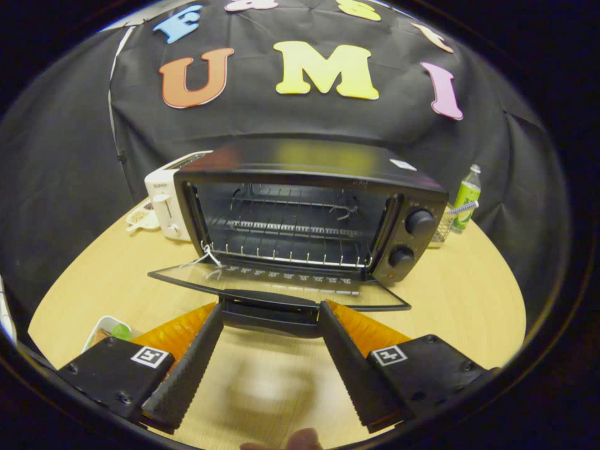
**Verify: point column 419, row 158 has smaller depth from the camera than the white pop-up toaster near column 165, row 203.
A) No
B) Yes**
A)

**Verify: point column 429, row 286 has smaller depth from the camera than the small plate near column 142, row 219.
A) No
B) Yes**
B)

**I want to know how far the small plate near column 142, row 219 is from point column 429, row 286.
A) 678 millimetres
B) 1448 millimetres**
A)

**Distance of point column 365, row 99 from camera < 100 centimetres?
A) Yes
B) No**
A)

